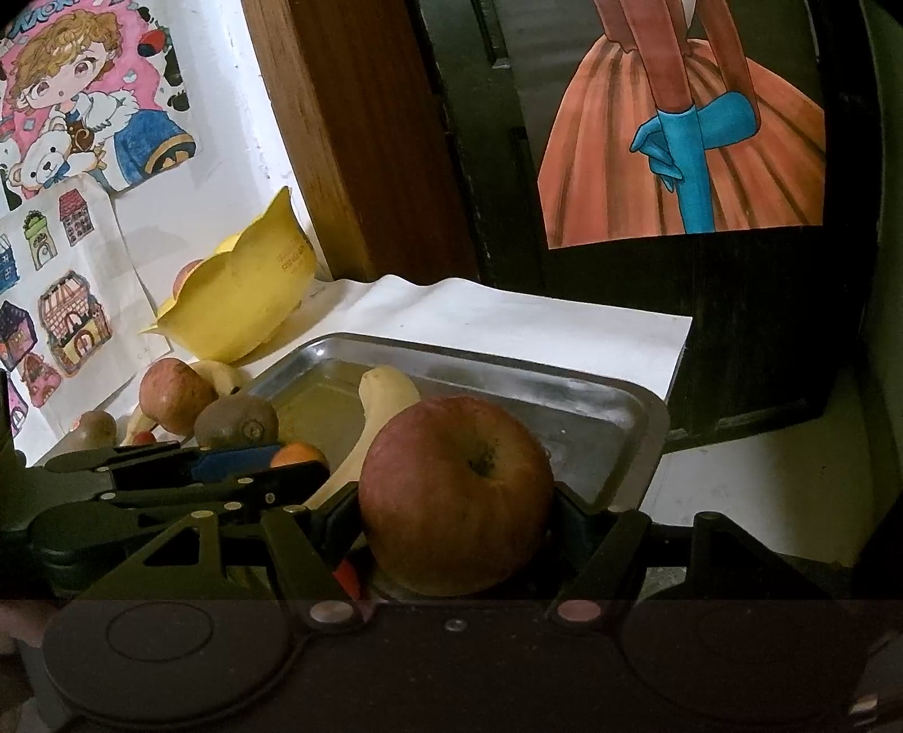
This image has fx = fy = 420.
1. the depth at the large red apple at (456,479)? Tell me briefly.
Around 10.8 centimetres.
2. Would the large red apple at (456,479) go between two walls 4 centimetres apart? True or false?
false
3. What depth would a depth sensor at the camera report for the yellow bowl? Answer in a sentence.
It's about 32.0 centimetres away.
